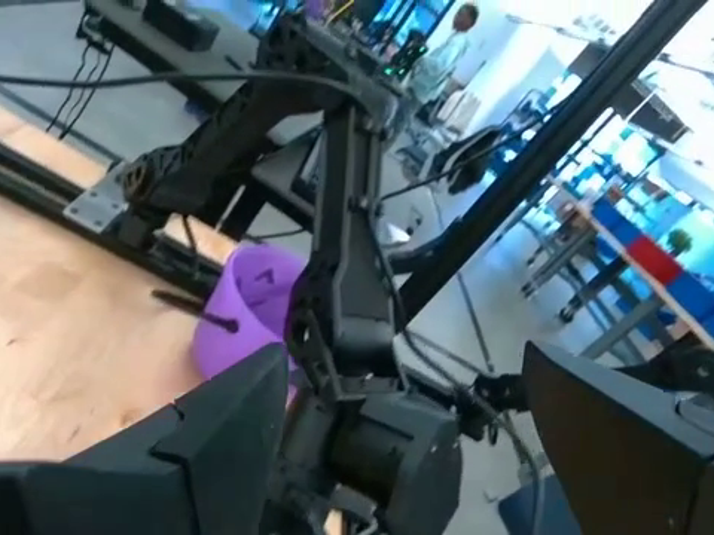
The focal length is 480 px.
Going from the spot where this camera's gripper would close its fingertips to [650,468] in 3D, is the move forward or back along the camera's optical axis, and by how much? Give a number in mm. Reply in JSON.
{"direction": "back", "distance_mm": 44}

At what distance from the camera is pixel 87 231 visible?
24.06 inches

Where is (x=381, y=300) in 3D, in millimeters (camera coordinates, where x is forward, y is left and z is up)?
(351, -18, -24)

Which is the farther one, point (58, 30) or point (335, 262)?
point (58, 30)

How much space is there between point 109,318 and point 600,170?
210.88 inches

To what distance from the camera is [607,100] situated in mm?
537

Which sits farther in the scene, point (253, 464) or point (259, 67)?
point (259, 67)

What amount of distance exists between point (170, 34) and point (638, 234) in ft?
13.305

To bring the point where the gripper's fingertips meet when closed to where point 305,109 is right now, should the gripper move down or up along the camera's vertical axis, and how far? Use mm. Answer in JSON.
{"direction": "up", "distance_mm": 174}

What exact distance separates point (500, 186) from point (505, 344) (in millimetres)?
3232

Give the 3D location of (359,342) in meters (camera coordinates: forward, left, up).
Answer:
(0.329, -0.002, -0.051)

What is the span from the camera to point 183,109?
3.327 meters

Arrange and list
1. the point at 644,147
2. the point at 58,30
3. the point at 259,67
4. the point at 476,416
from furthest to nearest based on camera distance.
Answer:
the point at 644,147 > the point at 58,30 > the point at 476,416 > the point at 259,67

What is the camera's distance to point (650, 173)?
473.3 cm

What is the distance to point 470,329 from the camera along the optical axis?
345.5 centimetres

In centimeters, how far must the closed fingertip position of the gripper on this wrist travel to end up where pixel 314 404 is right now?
22.1

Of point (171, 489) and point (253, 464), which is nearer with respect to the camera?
point (171, 489)

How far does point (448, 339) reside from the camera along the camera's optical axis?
10.253ft

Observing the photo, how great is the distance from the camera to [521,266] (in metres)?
5.304

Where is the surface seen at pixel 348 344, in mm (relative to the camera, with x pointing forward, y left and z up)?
(323, 5, -51)

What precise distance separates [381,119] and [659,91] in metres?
5.452

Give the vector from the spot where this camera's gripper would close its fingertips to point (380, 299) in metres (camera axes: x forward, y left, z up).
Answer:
(0.241, -0.006, -0.003)

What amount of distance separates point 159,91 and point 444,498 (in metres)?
3.580

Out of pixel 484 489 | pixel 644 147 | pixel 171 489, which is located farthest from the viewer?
pixel 644 147

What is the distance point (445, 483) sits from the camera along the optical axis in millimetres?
283

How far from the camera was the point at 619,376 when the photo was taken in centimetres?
8.3

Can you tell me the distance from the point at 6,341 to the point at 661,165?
216.24 inches
